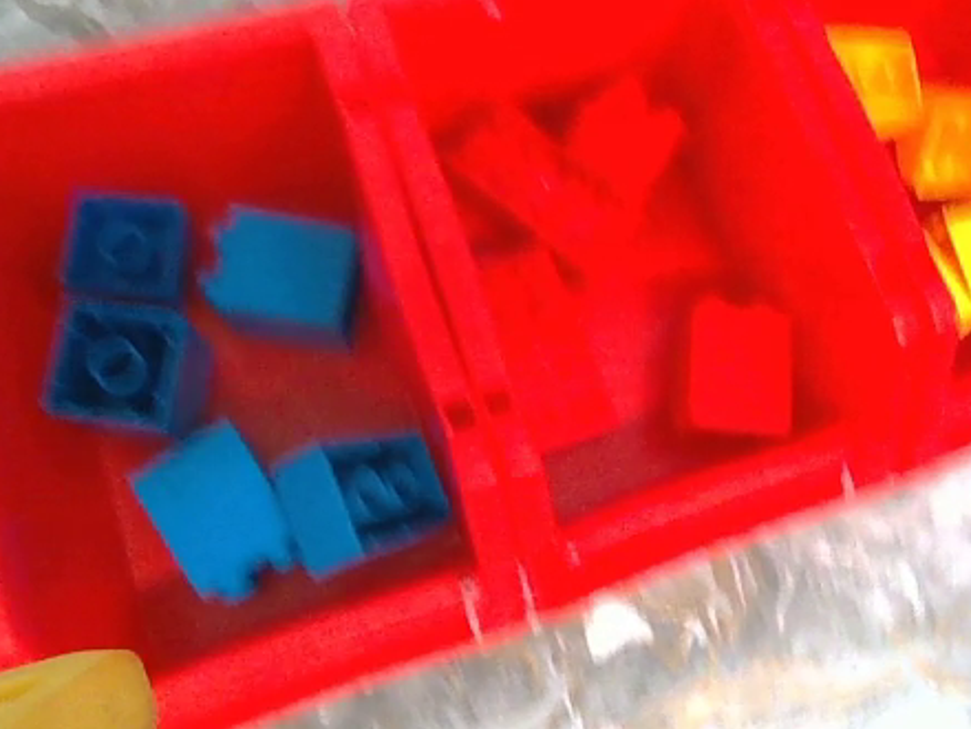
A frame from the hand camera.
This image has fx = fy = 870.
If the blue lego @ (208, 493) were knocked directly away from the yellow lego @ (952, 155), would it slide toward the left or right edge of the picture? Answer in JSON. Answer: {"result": "left"}
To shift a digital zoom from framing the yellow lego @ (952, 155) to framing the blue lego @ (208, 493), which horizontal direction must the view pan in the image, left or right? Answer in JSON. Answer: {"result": "left"}
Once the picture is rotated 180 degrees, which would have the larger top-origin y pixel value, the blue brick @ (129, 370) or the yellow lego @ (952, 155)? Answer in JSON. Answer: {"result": "the yellow lego"}
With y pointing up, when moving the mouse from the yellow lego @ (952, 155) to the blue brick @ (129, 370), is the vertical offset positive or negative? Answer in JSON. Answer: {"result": "negative"}
